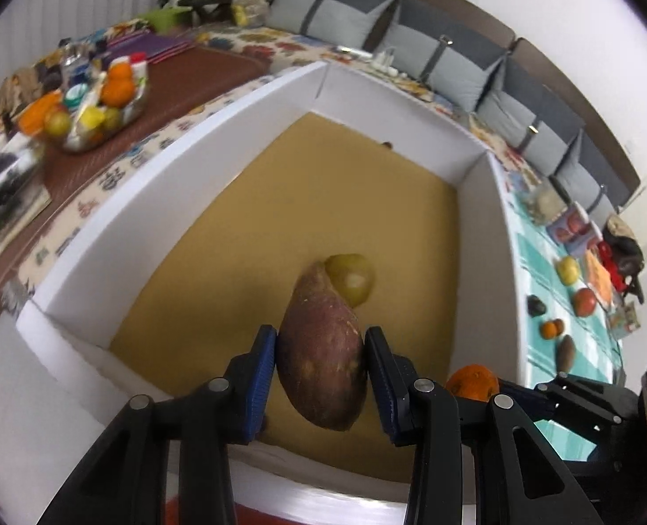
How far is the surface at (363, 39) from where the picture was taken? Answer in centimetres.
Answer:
~98.9 cm.
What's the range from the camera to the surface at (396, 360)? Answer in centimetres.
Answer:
~9.1 cm.
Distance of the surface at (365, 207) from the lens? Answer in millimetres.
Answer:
~324 mm.
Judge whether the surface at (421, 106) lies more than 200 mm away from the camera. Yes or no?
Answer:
Yes.
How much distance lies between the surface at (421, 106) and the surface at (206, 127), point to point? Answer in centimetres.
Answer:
~32.3 cm.
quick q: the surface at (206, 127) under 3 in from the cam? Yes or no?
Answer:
No.
